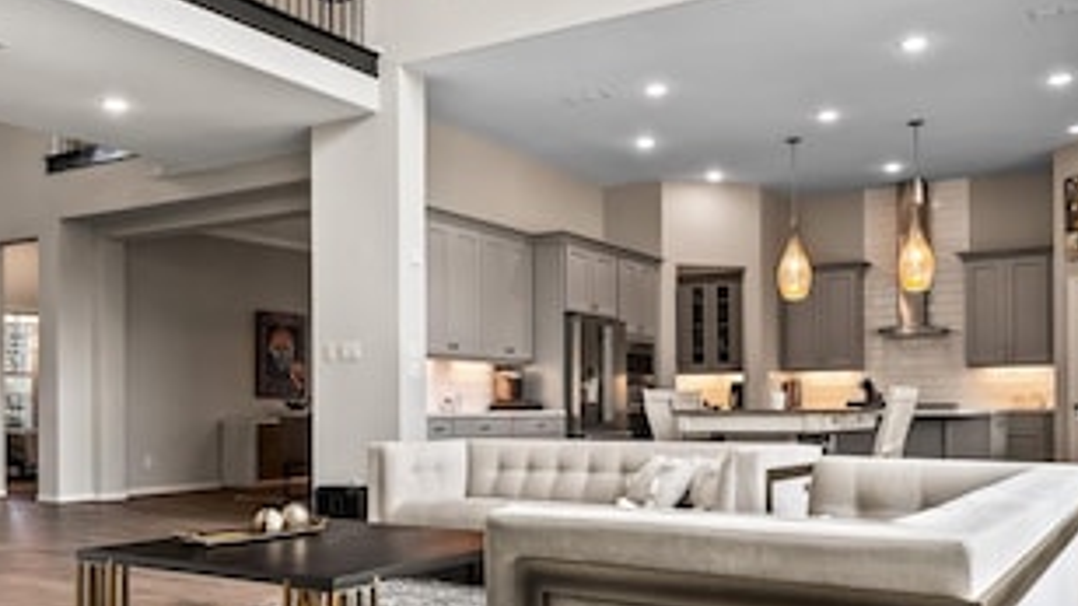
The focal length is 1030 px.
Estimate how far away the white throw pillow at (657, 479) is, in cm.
489.8
